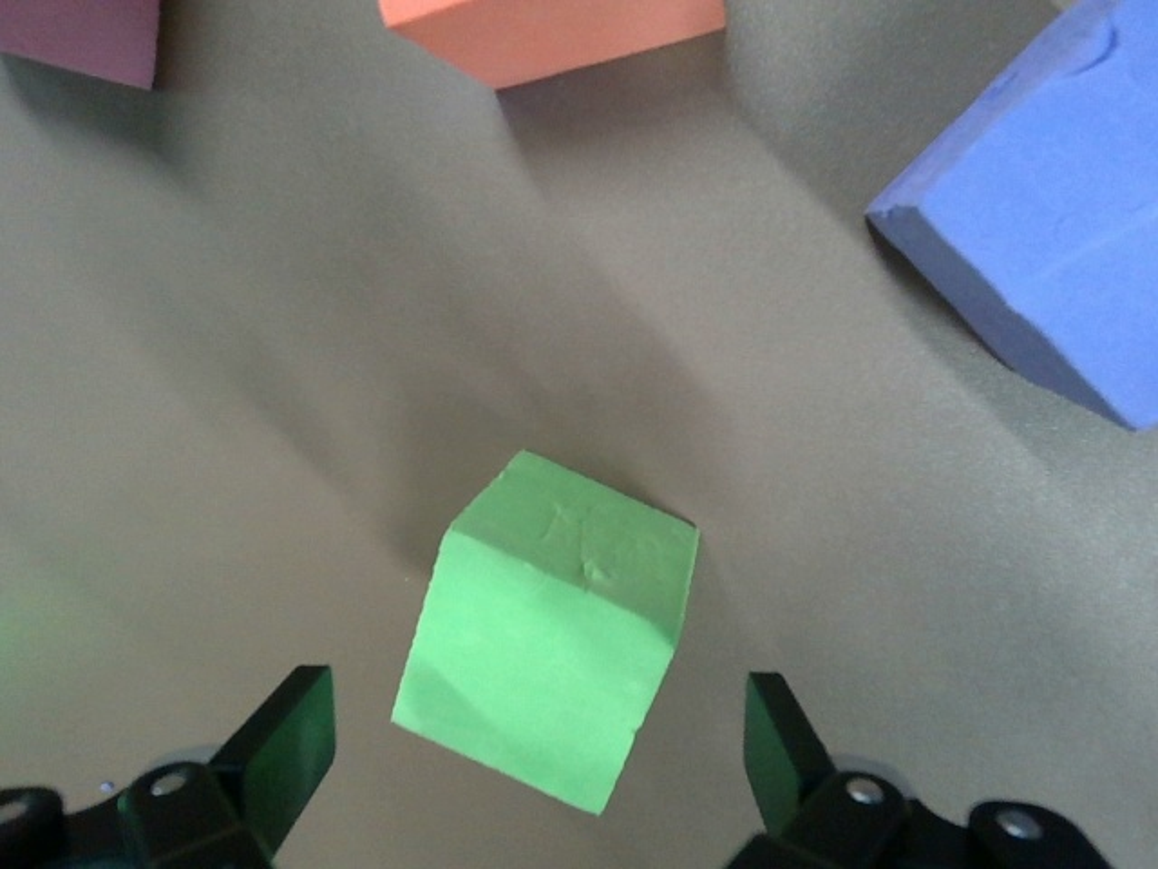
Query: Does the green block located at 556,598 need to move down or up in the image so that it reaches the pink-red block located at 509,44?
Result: up
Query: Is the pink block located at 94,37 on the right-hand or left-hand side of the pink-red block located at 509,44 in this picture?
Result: left
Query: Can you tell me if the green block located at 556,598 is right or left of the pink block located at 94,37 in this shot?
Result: right
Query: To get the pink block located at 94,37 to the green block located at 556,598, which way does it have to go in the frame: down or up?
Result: down
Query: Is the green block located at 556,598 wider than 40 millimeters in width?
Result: Yes.
